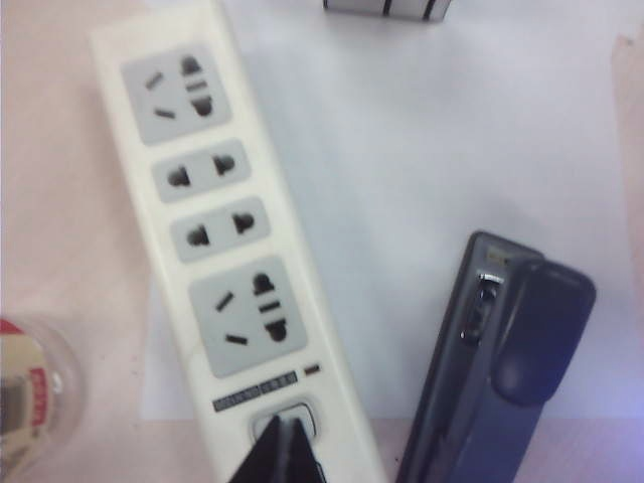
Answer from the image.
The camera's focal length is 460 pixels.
(1) Which direction, right or left, takes the gripper closer to the power strip?
Solution: Left.
(2) If the gripper moved straight forward, would it pass the button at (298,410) at a distance of at most 0.02 m? Answer yes or no.
Solution: No.
(3) moving the gripper 0.1 m forward: do the fingertips end up short of the power strip? Answer yes or no.
Solution: No.
